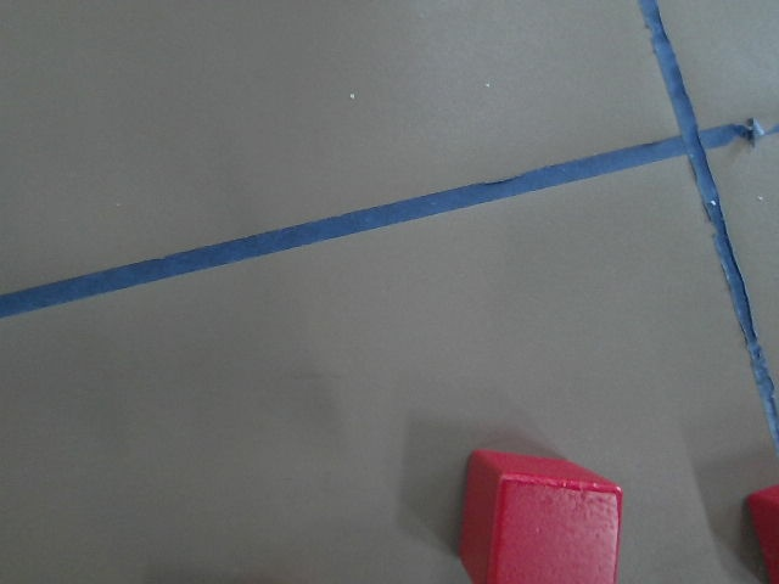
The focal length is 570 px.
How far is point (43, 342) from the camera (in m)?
0.249
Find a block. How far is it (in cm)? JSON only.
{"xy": [542, 517], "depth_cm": 20.8}
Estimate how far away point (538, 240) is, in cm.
27.3
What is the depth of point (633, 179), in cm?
28.0
